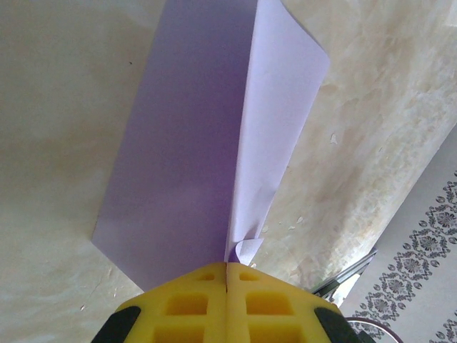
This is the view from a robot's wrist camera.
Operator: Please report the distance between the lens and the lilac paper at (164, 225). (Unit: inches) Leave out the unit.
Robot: 4.6
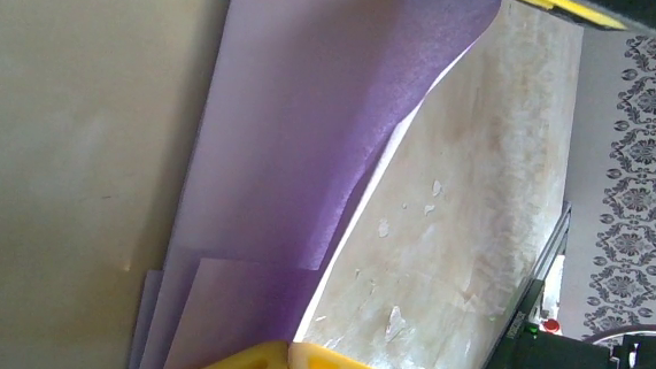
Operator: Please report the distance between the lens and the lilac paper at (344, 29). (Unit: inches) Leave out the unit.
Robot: 4.2
